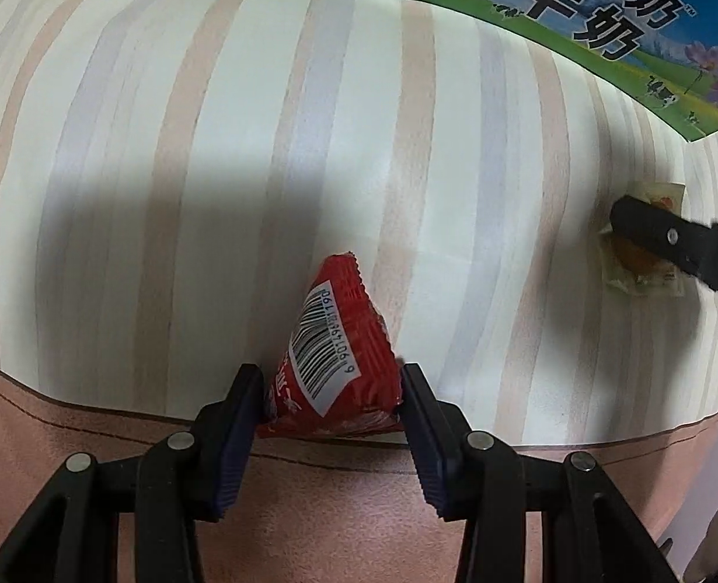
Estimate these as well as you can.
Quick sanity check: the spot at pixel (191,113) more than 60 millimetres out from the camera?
Yes.
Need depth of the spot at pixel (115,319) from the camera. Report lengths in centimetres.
9.4 centimetres or so.
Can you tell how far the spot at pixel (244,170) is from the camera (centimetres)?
About 9.9 centimetres.
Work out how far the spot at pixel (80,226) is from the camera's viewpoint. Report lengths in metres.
0.089 metres, roughly.
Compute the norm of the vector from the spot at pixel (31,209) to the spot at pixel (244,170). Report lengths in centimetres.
~8.0 centimetres
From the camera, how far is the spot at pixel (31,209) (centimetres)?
Its depth is about 8.2 centimetres.
